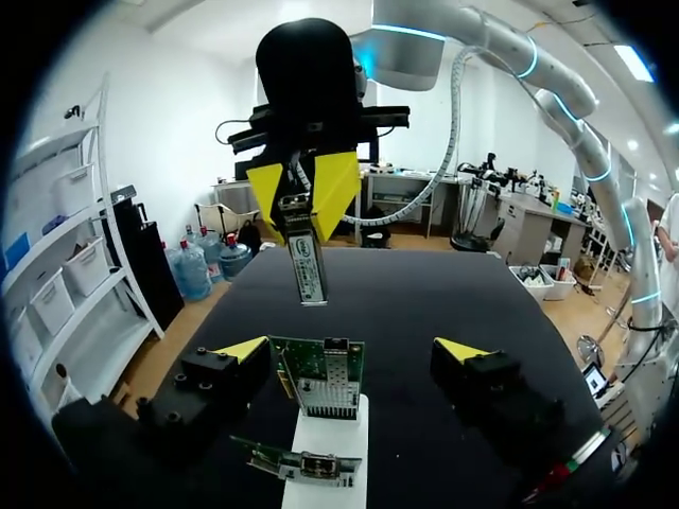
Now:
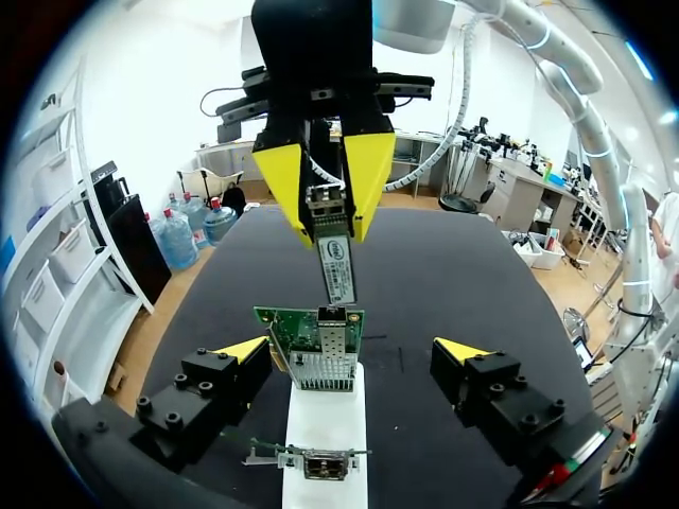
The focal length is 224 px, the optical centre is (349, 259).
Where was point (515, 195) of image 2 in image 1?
[524, 229]
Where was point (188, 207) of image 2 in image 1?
[204, 240]
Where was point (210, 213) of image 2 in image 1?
[226, 249]
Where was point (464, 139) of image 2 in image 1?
[473, 177]
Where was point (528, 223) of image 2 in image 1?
[539, 255]
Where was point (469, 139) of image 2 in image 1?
[478, 176]
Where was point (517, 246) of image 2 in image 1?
[528, 280]
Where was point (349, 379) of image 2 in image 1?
[352, 407]
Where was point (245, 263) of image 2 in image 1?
[260, 298]
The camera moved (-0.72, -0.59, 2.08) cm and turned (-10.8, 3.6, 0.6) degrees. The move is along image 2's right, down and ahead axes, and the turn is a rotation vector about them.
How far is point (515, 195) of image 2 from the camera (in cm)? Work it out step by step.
In image 1: (524, 229)
Lens distortion: too large to triangulate
Estimated depth: about 140.5 cm
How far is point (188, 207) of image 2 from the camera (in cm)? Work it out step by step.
In image 1: (204, 240)
Lens distortion: too large to triangulate
Estimated depth: about 144.5 cm
